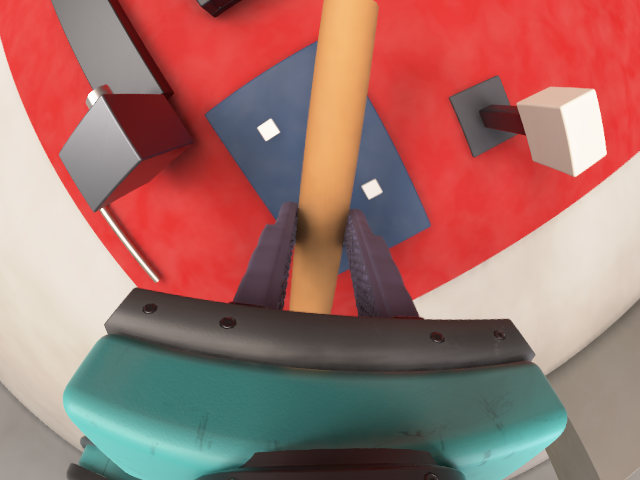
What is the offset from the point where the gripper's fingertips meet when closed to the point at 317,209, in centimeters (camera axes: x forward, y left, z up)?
(-2.6, 0.3, 0.5)

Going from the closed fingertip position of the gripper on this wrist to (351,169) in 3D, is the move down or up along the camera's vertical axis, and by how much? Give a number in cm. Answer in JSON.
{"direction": "up", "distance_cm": 3.1}

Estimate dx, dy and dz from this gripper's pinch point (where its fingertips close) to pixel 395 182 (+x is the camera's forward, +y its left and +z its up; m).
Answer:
(0.062, -0.073, 0.043)

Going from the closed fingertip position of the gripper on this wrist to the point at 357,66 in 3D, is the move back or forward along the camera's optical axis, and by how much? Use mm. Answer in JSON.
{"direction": "back", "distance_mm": 64}

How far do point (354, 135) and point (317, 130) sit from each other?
0.023 m

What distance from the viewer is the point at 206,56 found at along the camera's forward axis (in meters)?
0.219

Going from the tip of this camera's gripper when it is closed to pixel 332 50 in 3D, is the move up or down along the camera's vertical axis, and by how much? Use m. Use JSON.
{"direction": "up", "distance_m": 0.096}

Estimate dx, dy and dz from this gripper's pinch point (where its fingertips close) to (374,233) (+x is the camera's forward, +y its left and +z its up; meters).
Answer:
(0.086, -0.056, -0.007)

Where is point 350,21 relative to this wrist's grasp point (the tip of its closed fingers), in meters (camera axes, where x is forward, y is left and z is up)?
(-0.078, -0.017, 0.112)

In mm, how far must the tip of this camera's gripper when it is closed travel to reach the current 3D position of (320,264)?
33

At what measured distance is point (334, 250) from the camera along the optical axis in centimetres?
19.8

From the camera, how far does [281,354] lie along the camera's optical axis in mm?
63

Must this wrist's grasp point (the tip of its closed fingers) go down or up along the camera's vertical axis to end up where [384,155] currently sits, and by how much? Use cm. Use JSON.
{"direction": "up", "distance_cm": 6.6}

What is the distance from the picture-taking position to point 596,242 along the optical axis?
322 millimetres

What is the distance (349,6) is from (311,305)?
0.208m

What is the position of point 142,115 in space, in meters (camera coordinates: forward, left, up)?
(0.170, 0.133, 0.093)

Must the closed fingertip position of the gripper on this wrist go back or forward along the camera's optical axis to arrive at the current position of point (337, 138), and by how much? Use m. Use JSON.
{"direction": "back", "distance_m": 0.046}

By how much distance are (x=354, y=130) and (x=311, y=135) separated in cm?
2.7

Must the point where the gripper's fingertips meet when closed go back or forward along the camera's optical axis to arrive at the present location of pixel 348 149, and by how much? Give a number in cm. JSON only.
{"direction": "back", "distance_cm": 4.1}

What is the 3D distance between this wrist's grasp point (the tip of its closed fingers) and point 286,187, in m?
0.081
